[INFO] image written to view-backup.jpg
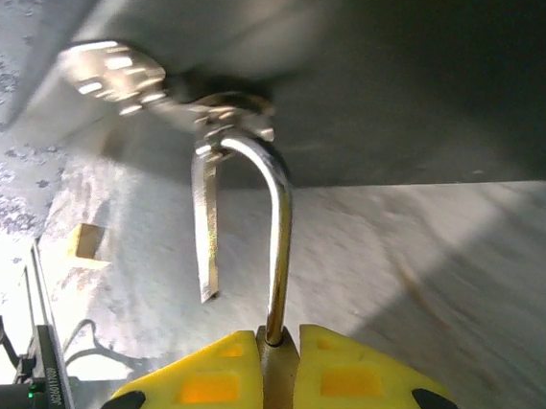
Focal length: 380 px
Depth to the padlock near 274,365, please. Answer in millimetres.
79
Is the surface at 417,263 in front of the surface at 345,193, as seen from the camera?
Yes.
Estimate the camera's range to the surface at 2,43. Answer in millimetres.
438
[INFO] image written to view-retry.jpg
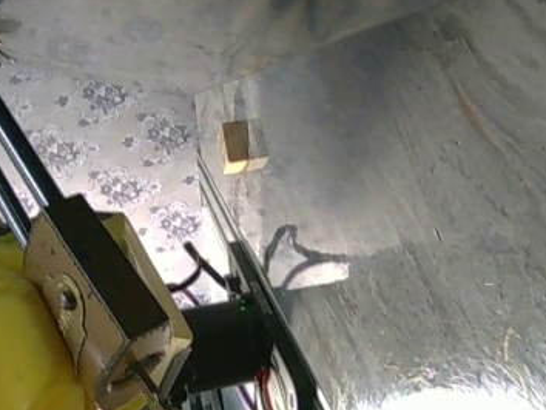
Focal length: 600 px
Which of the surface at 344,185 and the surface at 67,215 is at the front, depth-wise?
surface at 67,215
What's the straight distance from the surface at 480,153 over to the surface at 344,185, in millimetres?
96
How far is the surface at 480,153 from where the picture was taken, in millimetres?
152
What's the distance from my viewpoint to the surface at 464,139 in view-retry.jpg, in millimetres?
158
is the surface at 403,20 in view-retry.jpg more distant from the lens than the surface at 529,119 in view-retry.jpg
Yes.
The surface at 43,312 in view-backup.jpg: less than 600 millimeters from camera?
Yes.
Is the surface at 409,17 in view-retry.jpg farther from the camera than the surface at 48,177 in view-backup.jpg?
No.
